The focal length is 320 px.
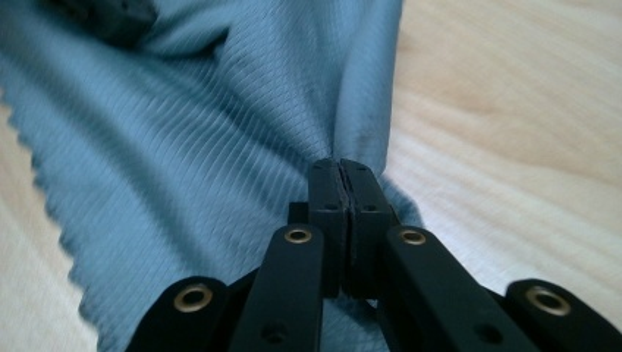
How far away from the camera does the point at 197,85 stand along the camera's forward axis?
13.0 cm

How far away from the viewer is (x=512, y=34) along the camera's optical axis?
16.4 centimetres

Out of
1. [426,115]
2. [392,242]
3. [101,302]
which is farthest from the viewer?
[426,115]

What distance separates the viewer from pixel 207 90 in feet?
0.422

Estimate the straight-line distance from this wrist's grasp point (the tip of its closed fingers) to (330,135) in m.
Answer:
0.022

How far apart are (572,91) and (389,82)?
9.2cm

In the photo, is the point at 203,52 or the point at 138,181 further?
the point at 203,52

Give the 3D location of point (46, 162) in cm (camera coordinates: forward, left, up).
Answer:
(11.5, 9.6, 0.5)

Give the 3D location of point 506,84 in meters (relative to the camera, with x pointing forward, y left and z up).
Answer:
(0.150, -0.093, 0.043)

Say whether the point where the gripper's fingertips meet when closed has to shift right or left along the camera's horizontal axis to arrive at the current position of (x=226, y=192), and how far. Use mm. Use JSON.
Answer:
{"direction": "left", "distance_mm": 35}

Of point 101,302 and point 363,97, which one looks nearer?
point 101,302

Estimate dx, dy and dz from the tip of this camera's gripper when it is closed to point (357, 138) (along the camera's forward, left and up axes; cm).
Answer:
(0.2, -0.8, 2.0)

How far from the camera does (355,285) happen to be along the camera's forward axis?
0.079 m

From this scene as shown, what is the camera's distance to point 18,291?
108 mm

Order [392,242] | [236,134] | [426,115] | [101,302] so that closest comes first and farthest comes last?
[392,242], [101,302], [236,134], [426,115]

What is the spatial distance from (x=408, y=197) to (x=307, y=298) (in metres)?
0.080

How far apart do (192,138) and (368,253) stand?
7.2 centimetres

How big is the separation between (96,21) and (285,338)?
4.84 inches

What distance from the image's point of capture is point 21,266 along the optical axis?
111 mm

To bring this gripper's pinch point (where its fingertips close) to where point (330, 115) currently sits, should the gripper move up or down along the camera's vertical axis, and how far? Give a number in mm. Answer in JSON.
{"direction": "up", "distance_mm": 30}

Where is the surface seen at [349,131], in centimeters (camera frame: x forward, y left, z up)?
(11.5, -1.4, 1.6)

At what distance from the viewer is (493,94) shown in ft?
0.484

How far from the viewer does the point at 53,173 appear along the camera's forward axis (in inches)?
4.52

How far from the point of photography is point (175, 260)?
0.094m

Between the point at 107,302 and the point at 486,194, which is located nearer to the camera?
the point at 107,302

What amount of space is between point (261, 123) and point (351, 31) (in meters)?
0.066
